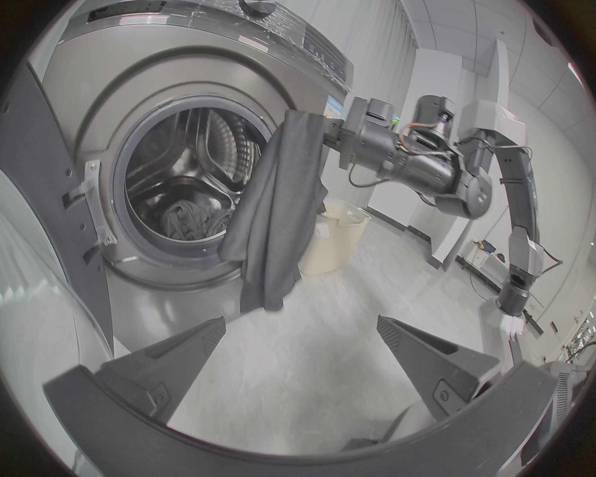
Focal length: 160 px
Question: What's the distance from my viewpoint to the dark clothes located at <185, 221>? [m] Roughly is fine.
Answer: About 0.36 m

Question: Give me the range from the camera to pixel <408, 238>. [m] Roughly is fine.
Answer: About 1.91 m

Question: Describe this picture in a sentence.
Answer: A robot arm holds up a dark grey cloth in front of an open front-loading machine, with a pale basket on the floor behind and an open gripper in the foreground.

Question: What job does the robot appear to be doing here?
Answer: It seems to be moving laundry into or out of a washing machine.

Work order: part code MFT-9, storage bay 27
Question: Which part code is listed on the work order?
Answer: MFT-9

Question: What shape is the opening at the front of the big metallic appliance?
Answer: The opening is round.

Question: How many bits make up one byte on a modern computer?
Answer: Eight bits

